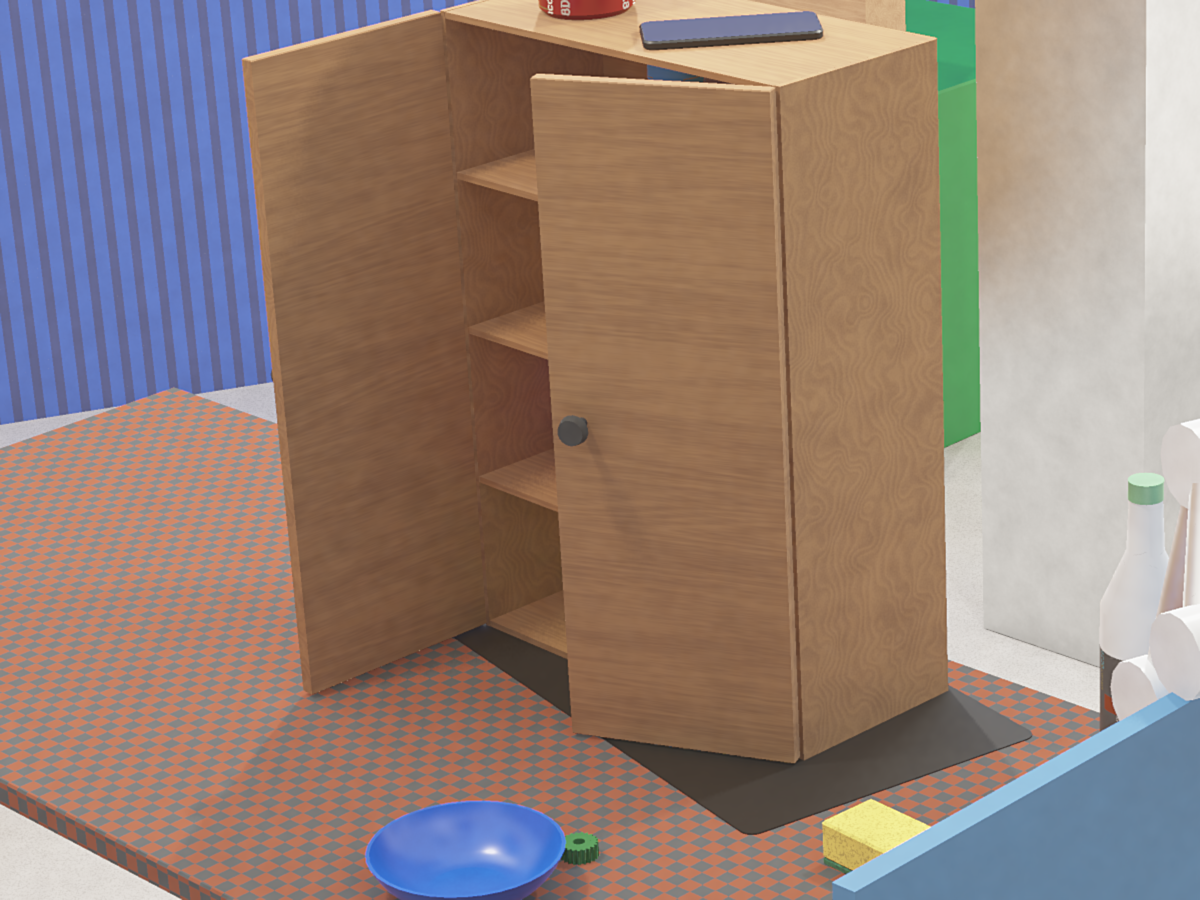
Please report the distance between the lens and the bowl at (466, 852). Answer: ~2.79m
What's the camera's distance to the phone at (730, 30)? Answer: ~2.85m
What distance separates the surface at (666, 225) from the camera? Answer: ~2.77m
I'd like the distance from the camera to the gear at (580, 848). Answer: ~2.77m
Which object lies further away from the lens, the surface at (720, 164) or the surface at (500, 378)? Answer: The surface at (500, 378)
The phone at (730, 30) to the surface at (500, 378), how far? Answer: ~0.48m
